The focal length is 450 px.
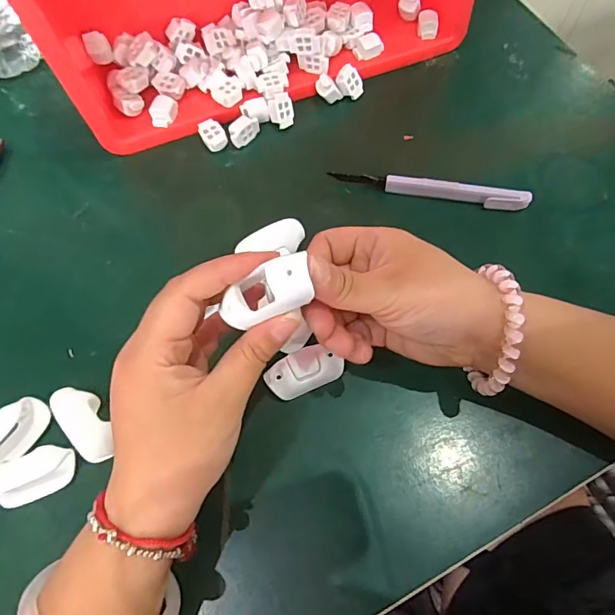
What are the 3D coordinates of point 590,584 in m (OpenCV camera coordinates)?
(0.248, 0.242, 0.377)

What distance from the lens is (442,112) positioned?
39.4cm

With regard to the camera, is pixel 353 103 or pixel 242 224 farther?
pixel 353 103

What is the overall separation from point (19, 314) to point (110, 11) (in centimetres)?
25.0

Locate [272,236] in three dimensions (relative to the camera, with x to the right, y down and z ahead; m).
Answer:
(-0.024, -0.051, 0.322)

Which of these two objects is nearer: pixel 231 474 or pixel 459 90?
pixel 231 474

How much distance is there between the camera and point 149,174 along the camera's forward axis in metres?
0.384

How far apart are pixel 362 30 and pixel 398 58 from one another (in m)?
0.042

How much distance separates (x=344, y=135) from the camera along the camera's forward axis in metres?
0.382

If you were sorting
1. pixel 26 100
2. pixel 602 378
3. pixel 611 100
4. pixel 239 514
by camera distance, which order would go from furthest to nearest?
pixel 26 100
pixel 611 100
pixel 239 514
pixel 602 378

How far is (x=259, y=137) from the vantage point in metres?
0.387

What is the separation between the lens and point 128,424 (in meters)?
0.203

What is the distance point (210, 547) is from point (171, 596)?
35 millimetres

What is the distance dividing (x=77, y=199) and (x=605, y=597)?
0.559 meters

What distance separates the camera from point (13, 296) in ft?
1.148

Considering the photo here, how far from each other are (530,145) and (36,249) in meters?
0.413

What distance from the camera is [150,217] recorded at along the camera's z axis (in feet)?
1.198

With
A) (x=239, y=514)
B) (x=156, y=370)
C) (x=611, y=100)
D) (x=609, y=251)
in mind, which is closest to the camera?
(x=156, y=370)

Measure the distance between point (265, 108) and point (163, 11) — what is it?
0.117 m

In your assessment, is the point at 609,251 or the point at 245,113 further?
the point at 245,113

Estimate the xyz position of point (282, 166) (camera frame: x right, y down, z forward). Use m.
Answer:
(-0.020, -0.119, 0.374)

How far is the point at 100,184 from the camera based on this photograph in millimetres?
383

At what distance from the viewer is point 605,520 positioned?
19.70 inches
